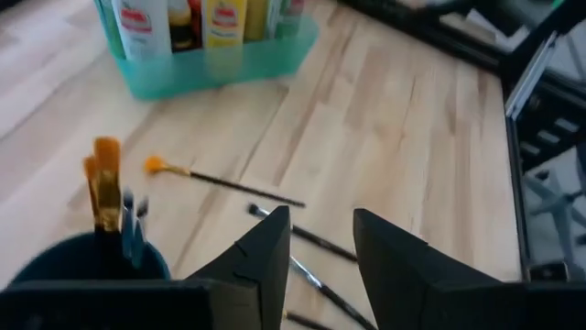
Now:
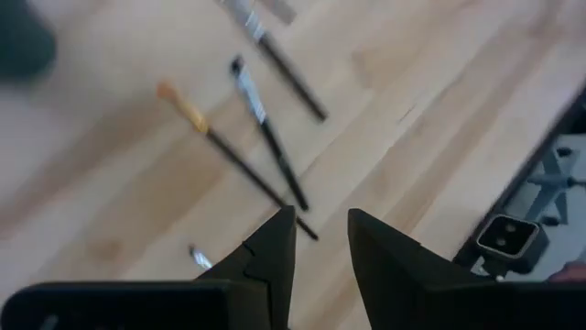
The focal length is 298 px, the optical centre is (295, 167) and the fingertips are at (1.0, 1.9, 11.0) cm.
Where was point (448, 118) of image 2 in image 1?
[440, 210]
